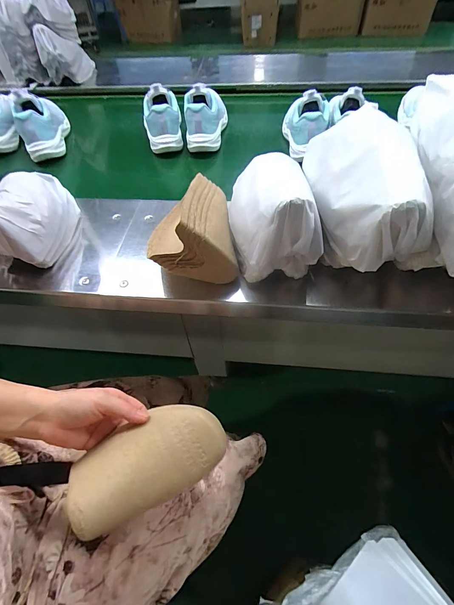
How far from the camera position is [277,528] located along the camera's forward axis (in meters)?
0.932

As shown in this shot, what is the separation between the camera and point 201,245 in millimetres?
404

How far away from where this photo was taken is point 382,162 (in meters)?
0.341

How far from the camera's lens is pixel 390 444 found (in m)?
0.961

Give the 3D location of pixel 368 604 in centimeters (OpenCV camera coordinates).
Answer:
(20.3, 43.3, 44.6)

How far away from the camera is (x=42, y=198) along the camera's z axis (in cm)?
49.8

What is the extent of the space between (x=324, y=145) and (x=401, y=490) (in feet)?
3.161

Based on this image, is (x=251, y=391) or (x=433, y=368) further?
(x=251, y=391)

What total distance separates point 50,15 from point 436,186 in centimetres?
110.6

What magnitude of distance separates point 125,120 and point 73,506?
0.968 metres

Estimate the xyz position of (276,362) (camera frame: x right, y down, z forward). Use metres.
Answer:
(0.146, 0.176, 0.911)

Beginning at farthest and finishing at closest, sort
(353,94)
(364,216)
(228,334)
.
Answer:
(228,334), (353,94), (364,216)

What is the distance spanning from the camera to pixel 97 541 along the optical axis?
389mm

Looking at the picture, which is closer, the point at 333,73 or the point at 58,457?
the point at 58,457

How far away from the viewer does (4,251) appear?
440 millimetres

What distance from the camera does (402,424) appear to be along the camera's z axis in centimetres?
97.2

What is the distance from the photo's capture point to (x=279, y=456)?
1019 millimetres

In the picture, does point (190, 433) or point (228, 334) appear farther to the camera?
point (228, 334)

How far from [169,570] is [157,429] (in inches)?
8.40

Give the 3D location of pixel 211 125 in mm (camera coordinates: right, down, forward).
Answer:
(-36, -400, 707)

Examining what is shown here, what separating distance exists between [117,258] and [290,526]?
92.3 cm

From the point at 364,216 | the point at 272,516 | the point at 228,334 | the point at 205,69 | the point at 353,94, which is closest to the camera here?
the point at 364,216

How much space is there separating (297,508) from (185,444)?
0.795m
